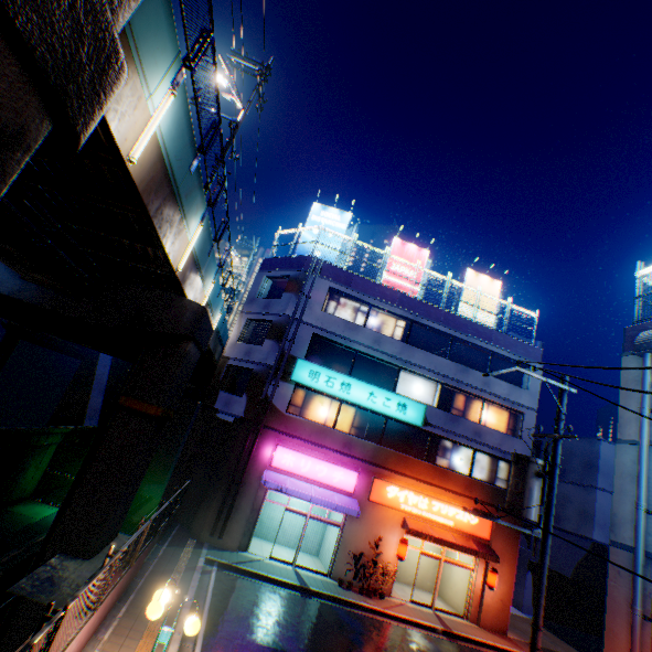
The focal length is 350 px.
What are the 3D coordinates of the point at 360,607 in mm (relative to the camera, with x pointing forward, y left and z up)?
(15214, -1481, -12297)

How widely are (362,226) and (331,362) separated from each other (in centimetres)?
6505

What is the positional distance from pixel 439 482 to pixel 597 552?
35.5 ft

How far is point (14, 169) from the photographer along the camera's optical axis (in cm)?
362

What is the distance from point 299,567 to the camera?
17.0 meters

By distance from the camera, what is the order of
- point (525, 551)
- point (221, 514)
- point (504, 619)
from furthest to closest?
point (525, 551), point (504, 619), point (221, 514)

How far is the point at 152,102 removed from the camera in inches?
270

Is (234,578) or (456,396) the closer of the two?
(234,578)

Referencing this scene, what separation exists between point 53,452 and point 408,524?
102 ft

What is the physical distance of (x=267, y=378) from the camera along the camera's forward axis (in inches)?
733

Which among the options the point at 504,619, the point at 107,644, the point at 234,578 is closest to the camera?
the point at 107,644

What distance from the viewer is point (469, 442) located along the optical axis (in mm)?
20144

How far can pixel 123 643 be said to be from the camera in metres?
7.95

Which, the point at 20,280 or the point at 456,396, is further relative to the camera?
the point at 456,396

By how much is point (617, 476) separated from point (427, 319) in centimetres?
1209

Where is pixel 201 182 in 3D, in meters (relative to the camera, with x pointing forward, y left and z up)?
(10.76, 3.81, 4.37)

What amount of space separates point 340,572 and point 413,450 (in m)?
7.17

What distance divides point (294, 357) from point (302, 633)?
11504mm

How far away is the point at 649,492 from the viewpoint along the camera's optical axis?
10.0m

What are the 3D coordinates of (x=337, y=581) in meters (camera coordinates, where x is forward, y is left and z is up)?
(16.84, -0.52, -12.39)

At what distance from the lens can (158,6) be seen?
598 cm

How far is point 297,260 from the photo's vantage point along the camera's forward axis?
2137 centimetres

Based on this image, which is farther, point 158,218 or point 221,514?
point 221,514
